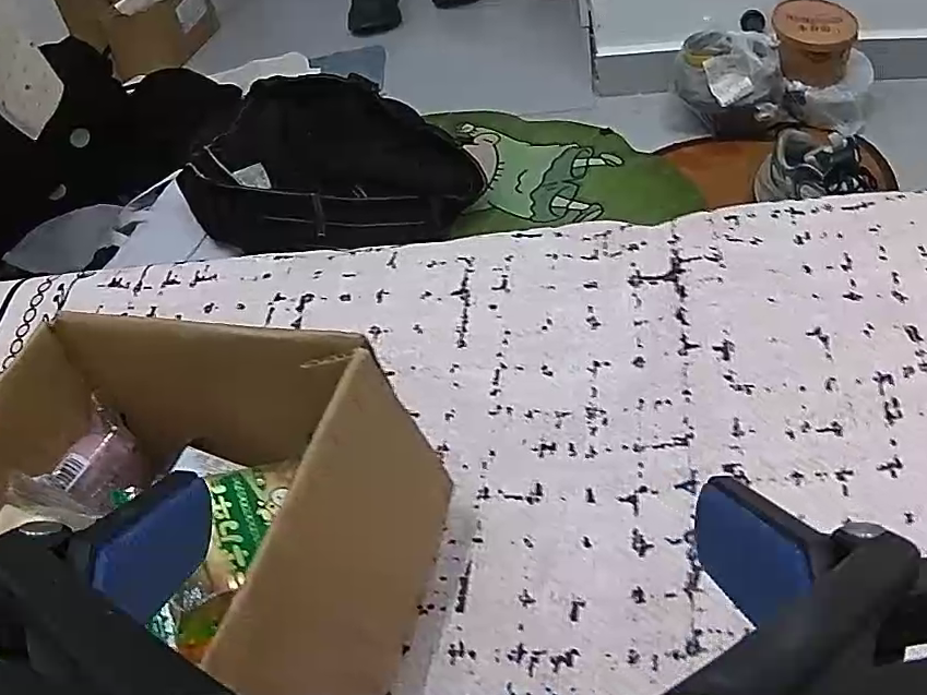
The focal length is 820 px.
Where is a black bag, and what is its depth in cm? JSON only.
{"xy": [321, 159], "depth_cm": 103.9}
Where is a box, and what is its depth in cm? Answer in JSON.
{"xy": [321, 618], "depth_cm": 20.7}
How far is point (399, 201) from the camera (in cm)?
104.8
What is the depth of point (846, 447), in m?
0.279
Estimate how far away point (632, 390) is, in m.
0.331
